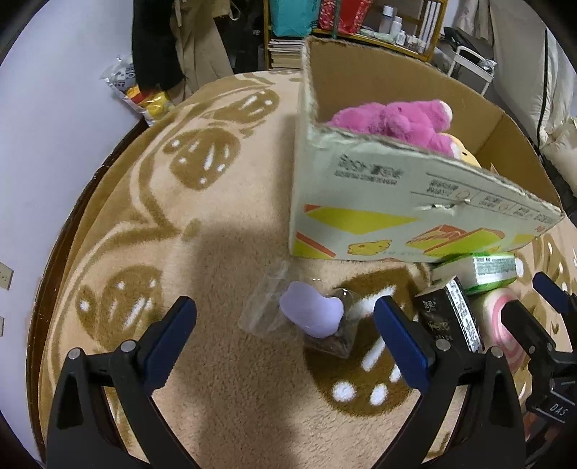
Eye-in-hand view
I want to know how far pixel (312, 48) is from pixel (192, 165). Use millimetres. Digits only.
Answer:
168
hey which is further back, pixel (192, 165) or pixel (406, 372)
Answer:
pixel (192, 165)
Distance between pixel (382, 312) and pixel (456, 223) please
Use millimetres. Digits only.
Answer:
67
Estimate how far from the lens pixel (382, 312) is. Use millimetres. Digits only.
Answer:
98
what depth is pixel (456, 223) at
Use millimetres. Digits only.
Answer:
100
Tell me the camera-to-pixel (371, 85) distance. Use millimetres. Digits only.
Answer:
156
